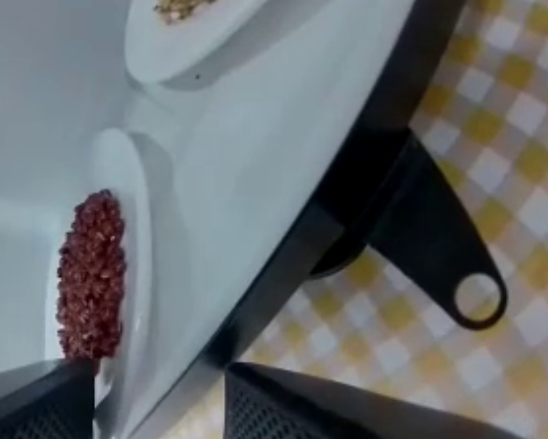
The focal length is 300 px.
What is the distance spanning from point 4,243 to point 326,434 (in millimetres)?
271

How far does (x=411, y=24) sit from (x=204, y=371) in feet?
0.39

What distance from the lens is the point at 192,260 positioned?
0.290 ft

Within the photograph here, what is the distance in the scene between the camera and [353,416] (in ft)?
0.21

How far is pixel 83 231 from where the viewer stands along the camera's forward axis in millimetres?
107

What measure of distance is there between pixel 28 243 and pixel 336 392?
0.862ft

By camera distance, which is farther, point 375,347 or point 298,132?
point 375,347

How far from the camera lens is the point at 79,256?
10.7cm

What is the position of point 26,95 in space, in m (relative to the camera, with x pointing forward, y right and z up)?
(0.161, -0.176, 0.099)

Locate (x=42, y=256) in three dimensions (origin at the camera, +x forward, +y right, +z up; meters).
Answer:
(0.202, -0.196, -0.033)

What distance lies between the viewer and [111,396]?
0.327 feet

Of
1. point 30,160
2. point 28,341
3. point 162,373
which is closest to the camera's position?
point 162,373

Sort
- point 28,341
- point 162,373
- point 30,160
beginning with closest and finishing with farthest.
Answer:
point 162,373
point 28,341
point 30,160

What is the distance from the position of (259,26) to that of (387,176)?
0.173 ft

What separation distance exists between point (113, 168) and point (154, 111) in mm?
32

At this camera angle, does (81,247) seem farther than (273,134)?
Yes

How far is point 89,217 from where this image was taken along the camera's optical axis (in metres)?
0.11

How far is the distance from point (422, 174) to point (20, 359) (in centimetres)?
22.3

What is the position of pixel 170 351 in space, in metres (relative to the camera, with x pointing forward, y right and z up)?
(0.088, -0.031, -0.044)

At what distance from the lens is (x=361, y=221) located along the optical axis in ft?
0.30

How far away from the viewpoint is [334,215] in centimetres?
8.2

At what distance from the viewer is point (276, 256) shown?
0.08 m

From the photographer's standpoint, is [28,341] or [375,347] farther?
[28,341]
